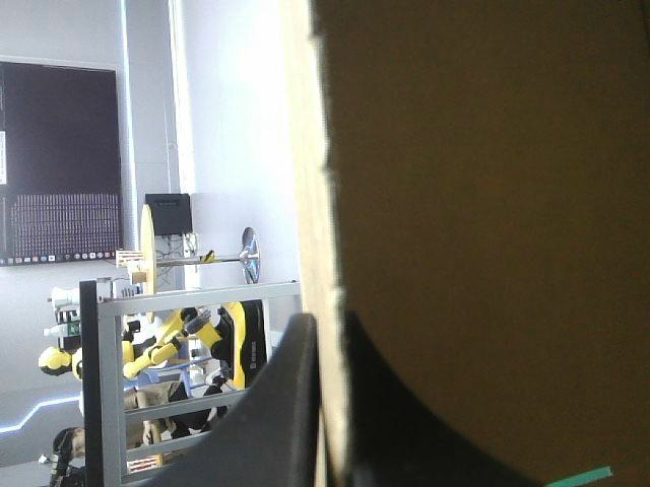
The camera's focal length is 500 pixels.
<question>What's the distance between the spot at pixel (163, 32) and the spot at pixel (25, 336), in metres? Leave out the unit.</question>
<answer>3.1</answer>
<question>What's the z-distance of the spot at pixel (25, 336) from the camera, in metres? Leave out the unit.</question>
<answer>4.3</answer>
<question>distance camera the spot at pixel (125, 231)
Use metres. Leave out the unit.</question>
<answer>4.8</answer>
<question>The spot at pixel (185, 234) is how far from the camera, in metres? Leave out the unit.</question>
<answer>4.9</answer>
<question>How far off is the spot at pixel (125, 231) from the spot at pixel (228, 341), in metres? Leave out the unit.</question>
<answer>1.9</answer>
<question>What depth does the camera see the spot at pixel (71, 132) at, in metres? Leave out the unit.</question>
<answer>4.6</answer>
<question>Which of the spot at pixel (163, 32) and the spot at pixel (228, 341) is at the greater distance from the camera?</question>
<answer>spot at pixel (163, 32)</answer>
